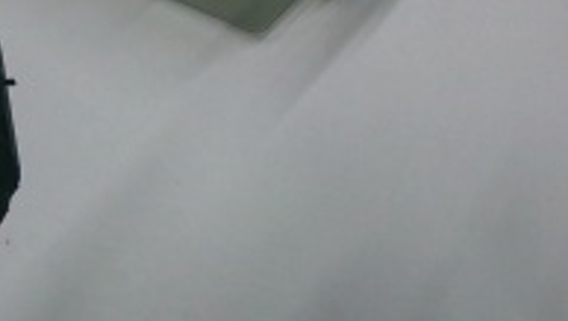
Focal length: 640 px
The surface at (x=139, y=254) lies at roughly 15.3 cm from the camera.
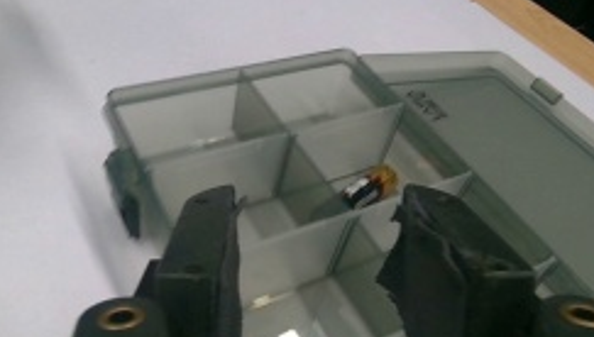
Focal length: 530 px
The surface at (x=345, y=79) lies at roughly 29.1 cm from the camera.
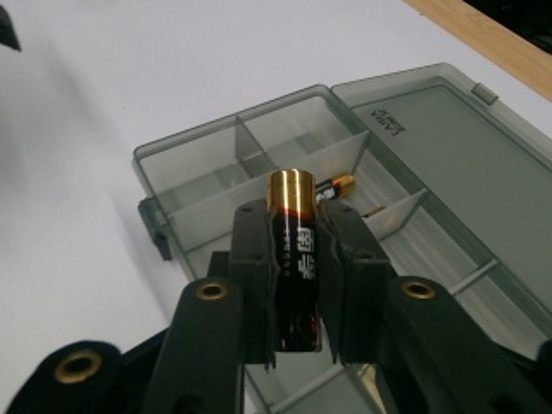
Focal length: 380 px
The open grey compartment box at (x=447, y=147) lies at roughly 27.6 cm from the camera.
